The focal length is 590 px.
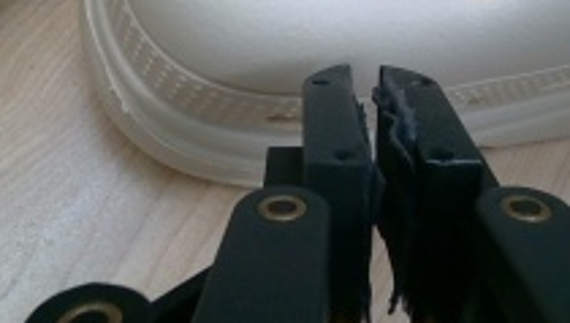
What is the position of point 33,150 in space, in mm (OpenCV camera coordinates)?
(-63, -3, 150)

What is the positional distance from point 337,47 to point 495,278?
51 millimetres

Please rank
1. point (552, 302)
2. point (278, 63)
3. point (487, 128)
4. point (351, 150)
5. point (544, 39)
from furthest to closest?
point (487, 128), point (544, 39), point (278, 63), point (351, 150), point (552, 302)

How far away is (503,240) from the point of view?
0.220ft

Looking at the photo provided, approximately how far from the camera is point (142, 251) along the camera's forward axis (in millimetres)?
149

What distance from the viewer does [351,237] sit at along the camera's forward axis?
82 mm

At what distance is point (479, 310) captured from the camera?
0.251 feet

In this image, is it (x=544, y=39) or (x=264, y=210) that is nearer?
(x=264, y=210)

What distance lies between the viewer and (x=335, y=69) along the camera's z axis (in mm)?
103

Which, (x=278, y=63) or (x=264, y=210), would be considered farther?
(x=278, y=63)

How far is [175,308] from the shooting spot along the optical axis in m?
0.069

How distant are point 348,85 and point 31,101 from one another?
9.5 centimetres

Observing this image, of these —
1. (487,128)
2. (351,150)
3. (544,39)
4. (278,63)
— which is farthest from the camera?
(487,128)

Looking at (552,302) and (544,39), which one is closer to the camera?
(552,302)

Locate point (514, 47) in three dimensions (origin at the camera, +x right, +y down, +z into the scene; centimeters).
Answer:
(5.0, -2.5, 12.4)

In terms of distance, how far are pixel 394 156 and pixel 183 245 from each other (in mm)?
79

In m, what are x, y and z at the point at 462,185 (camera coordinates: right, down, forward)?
(0.024, 0.003, 0.078)

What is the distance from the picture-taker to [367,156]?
8.1 cm

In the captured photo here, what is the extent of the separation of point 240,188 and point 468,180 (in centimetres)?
8.9

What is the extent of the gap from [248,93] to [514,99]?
0.064 m

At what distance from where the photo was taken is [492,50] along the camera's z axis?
116mm

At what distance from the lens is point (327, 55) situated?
105 millimetres
